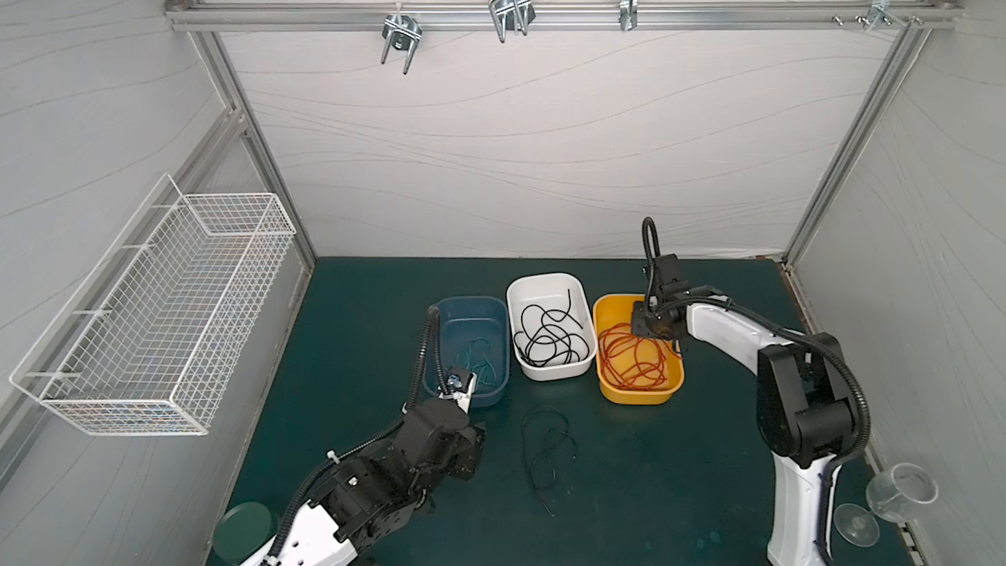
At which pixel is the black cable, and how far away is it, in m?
(531, 450), 0.939 m
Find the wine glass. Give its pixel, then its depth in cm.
(854, 524), 83.5 cm
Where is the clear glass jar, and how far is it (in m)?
(883, 495), 0.732 m
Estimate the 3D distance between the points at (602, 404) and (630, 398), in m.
0.055
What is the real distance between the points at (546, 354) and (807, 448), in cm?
56.8
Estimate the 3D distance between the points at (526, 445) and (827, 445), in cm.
51.7
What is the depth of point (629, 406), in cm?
101.4
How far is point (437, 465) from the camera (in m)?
0.562
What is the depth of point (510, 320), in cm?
103.9
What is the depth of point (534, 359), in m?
1.048
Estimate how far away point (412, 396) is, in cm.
55.1
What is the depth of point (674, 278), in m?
0.835
